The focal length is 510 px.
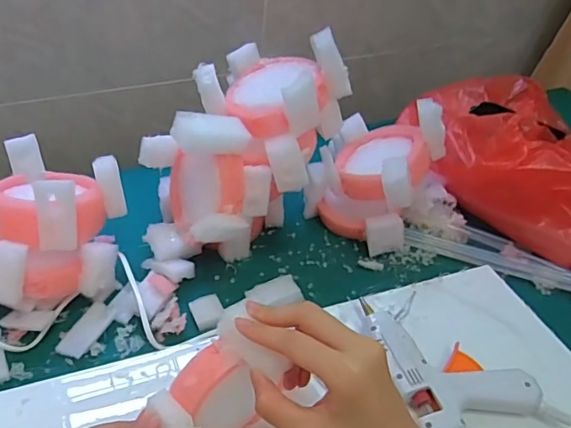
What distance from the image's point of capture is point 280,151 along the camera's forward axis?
46.5 cm

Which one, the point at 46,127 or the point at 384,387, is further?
the point at 46,127

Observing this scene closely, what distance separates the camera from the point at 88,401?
1.293 ft

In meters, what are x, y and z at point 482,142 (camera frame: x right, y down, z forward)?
(0.202, -0.073, 0.565)

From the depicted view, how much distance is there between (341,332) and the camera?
286mm

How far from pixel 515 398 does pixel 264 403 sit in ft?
0.800

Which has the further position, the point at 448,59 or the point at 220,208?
the point at 448,59

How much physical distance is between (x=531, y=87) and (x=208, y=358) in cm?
55.5

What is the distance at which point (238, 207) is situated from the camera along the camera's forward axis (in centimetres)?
47.0

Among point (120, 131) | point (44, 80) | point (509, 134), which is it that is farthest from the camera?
point (120, 131)

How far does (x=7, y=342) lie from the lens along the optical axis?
16.65 inches

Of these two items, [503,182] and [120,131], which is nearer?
[503,182]

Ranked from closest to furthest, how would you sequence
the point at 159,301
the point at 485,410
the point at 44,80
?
the point at 485,410 < the point at 159,301 < the point at 44,80

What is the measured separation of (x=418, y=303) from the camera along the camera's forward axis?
510mm

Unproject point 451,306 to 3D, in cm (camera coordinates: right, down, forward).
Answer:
(16.0, 9.2, 51.5)

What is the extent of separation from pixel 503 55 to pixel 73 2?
0.721m

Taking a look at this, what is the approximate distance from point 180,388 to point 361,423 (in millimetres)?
113

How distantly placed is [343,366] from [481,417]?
0.212 metres

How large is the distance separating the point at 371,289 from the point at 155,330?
0.730 feet

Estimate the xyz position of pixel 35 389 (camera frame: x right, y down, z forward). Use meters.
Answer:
(-0.205, 0.144, 0.392)

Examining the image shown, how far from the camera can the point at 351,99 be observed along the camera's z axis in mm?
900

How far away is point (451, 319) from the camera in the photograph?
1.653 feet

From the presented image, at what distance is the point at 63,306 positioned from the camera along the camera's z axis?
1.518 ft
